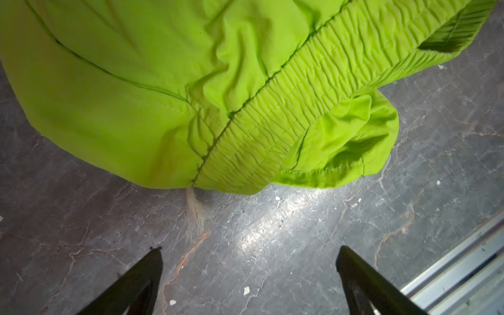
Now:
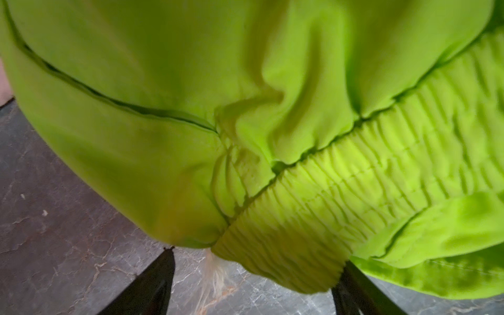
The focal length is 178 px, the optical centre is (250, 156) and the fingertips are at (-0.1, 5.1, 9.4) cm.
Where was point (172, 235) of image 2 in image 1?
[165, 181]
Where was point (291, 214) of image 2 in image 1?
[242, 141]
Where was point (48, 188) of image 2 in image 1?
[2, 191]
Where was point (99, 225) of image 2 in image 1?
[70, 214]
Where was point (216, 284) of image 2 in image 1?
[194, 233]
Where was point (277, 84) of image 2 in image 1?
[225, 60]
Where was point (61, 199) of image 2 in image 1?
[21, 199]
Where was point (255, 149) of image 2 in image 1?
[215, 104]
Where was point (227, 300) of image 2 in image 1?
[204, 244]
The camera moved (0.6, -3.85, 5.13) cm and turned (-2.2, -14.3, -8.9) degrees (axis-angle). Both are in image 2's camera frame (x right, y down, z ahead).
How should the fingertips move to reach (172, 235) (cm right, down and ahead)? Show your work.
Same point in image 1: (165, 181)
Lens distortion: small
With the camera's turn undone = (165, 181) rotated by (2.2, 14.3, 8.9) degrees = (213, 163)
Parallax in y = 163 - 235 = -72 px
Pixels from centre = 163 - 156 = 7 px
Depth = (focal length · move down - pixels from centre · move ahead) / parallax = (178 · (-3.85) - 7 · 5.13) / (-72) = (-685.3 - 35.91) / (-72) = -721.21 / (-72) = 10.0 cm
Right of the camera ≈ -4.4 cm
Down from the camera ≈ 4.2 cm
Offset = (right, down, depth) - fingertips = (-4.4, 4.2, 10.0) - (-0.1, 5.1, 9.4) = (-4.3, -0.9, 0.6) cm
Between the fingers? maybe
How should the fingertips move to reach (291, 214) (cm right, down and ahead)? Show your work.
Same point in image 1: (242, 141)
Lens distortion: small
With the camera's turn undone = (242, 141) rotated by (2.2, 14.3, 8.9) degrees = (290, 136)
Parallax in y = 136 - 214 = -78 px
Pixels from centre = 136 - 156 = -20 px
Depth = (focal length · move down - pixels from centre · move ahead) / parallax = (178 · (-3.85) - (-20) · 5.13) / (-78) = (-685.3 - (-102.6)) / (-78) = -582.7 / (-78) = 7.5 cm
Right of the camera = (x - centre x) · depth / focal length = (291 - 250) · 7.5 / 178 = 1.7 cm
Down from the camera = (y - centre y) · depth / focal length = (214 - 156) · 7.5 / 178 = 2.4 cm
Offset = (right, down, depth) - fingertips = (1.7, 2.4, 7.5) - (-0.1, 5.1, 9.4) = (1.8, -2.7, -1.9) cm
Between the fingers? no
